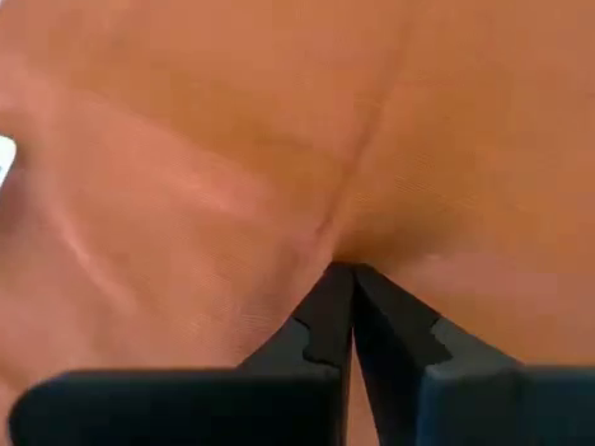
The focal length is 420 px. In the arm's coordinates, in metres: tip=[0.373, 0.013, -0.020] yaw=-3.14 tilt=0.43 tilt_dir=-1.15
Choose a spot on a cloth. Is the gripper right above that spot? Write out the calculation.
Cloth: at (458, 136)
Where the gripper would land: (351, 285)
Offset right in the picture ≈ 0.027 m
Offset up in the picture ≈ 0.038 m
Picture right, in the arm's axes = (cos(yaw), sin(yaw)) = (cos(-3.14), sin(-3.14)) = (-1.000, -0.002)
Picture up, in the arm's axes = (-sin(yaw), cos(yaw)) = (0.002, -1.000)
Move = offset right * picture right + offset up * picture up = 0.027 * (-1.000, -0.002) + 0.038 * (0.002, -1.000) = (-0.027, -0.038) m
Goal = tip + move = (0.373, 0.013) + (-0.027, -0.038) = (0.346, -0.025) m
Length of the move = sqrt((-0.027)^2 + (-0.038)^2) = 0.047 m
Lined up (within 0.02 m)? 0.047 >= 0.02, so no
